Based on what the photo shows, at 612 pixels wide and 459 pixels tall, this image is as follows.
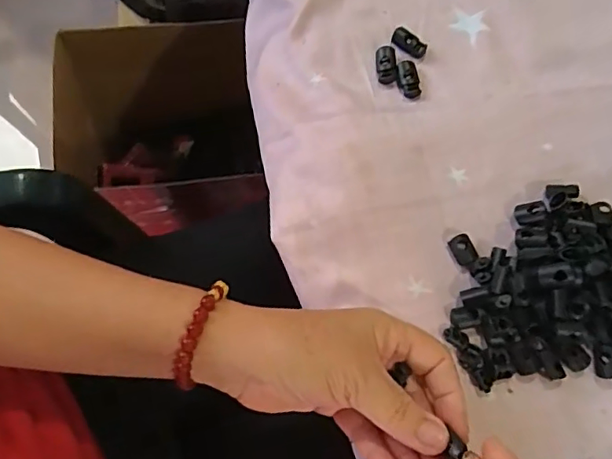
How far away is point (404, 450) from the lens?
0.985ft

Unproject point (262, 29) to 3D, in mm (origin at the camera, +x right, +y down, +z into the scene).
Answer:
(-38, -172, 463)

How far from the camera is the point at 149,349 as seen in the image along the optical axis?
11.31 inches

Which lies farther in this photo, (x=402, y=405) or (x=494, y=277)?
(x=494, y=277)

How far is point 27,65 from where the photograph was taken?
126.8 cm

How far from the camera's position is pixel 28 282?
0.28 m

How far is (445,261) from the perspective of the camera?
1.189 ft

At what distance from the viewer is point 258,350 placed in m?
0.28

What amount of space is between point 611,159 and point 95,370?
37.8 cm

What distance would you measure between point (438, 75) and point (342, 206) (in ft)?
0.46

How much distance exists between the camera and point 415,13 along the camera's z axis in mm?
434

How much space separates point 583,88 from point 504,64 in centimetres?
6.2

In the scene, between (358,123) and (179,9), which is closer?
(358,123)

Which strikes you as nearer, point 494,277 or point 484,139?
point 494,277

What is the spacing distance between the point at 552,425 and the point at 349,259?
0.16m

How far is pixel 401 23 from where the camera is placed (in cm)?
43.1

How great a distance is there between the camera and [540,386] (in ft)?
1.12

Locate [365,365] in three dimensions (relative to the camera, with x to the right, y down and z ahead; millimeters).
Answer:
(31, 71, 283)

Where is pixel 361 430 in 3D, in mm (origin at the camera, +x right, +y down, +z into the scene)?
(32, 115, 310)

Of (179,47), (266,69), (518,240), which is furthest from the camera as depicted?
(179,47)

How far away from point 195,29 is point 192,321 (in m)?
0.48

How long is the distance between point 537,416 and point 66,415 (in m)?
0.30

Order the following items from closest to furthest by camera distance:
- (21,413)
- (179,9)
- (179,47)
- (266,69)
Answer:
1. (21,413)
2. (266,69)
3. (179,47)
4. (179,9)
